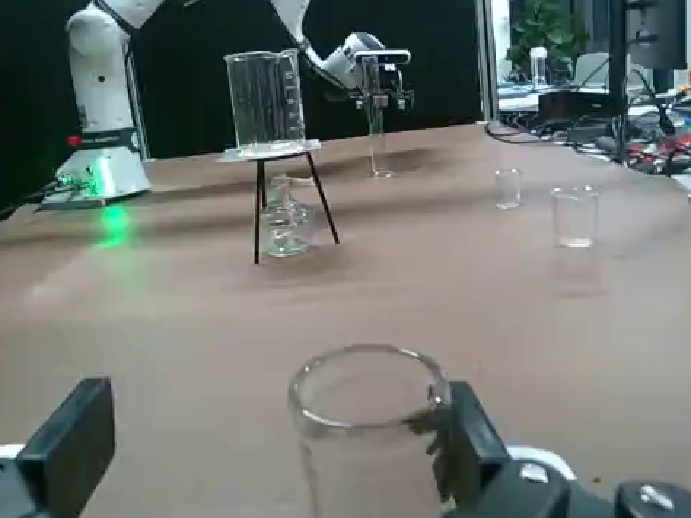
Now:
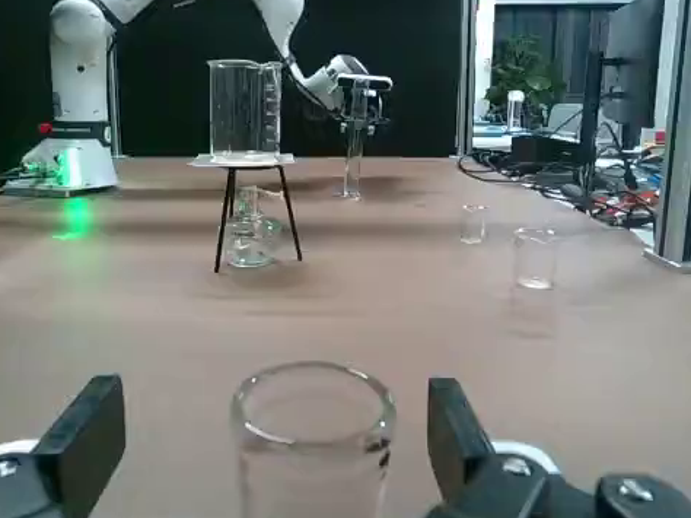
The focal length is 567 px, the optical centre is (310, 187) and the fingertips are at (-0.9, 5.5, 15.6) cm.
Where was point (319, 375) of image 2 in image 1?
[372, 358]
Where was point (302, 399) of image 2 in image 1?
[356, 382]
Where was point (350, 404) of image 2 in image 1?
[403, 385]
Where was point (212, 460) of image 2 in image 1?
[268, 448]
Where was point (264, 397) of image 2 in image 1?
[320, 384]
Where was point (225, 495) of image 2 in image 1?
[285, 481]
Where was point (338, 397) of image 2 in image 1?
[391, 378]
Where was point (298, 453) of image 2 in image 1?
[356, 437]
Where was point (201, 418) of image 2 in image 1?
[254, 408]
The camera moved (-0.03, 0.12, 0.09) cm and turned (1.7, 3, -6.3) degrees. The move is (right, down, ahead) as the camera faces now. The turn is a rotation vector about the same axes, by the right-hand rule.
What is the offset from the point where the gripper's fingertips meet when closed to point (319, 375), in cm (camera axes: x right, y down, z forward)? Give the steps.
Same point in image 1: (372, 358)
Lens distortion: small
With the camera's turn undone = (372, 358) rotated by (-1.7, -3, 6.3) degrees = (322, 380)
Parallax in y = 380 - 375 = 5 px, too small to triangulate
Depth ≈ 14.1 cm
Right of the camera = (x - centre x) * depth / focal length = (319 - 310) * 14.1 / 567 = 0.2 cm
Down from the camera = (y - centre y) * depth / focal length = (375 - 187) * 14.1 / 567 = 4.7 cm
From the fingertips = (right, down, depth) - fingertips = (0.2, 4.7, 14.1) - (-0.9, 5.5, 15.6) = (1.1, -0.8, -1.5) cm
Between the fingers? yes
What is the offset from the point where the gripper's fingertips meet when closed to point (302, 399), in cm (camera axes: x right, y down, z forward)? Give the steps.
Same point in image 1: (356, 382)
Lens distortion: small
With the camera's turn undone = (356, 382) rotated by (-1.7, -3, 6.3) degrees = (304, 403)
Parallax in y = 403 - 399 = 4 px, too small to triangulate
Depth ≈ 13.8 cm
Right of the camera = (x - centre x) * depth / focal length = (302 - 310) * 13.8 / 567 = -0.2 cm
Down from the camera = (y - centre y) * depth / focal length = (399 - 187) * 13.8 / 567 = 5.2 cm
From the fingertips = (right, down, depth) - fingertips = (-0.2, 5.2, 13.8) - (-0.9, 5.5, 15.6) = (0.7, -0.3, -1.8) cm
Between the fingers? yes
